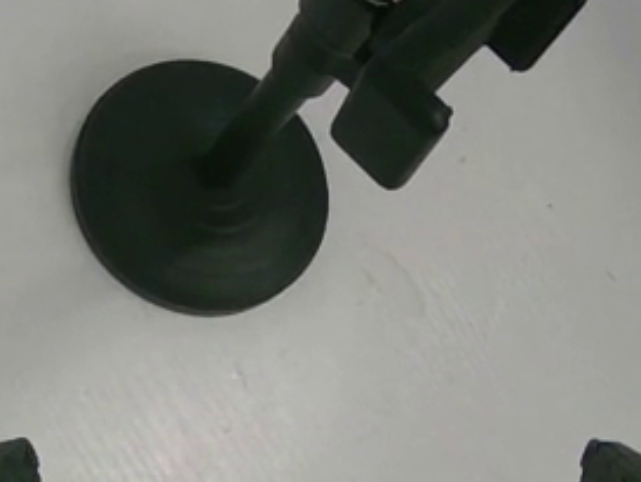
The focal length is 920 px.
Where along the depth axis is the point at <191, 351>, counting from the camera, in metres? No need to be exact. approximately 0.38 m
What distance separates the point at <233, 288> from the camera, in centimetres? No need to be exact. approximately 39 cm
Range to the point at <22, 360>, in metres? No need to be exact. approximately 0.35 m
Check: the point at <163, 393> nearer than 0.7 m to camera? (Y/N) Y
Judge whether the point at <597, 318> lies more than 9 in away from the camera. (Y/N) Y
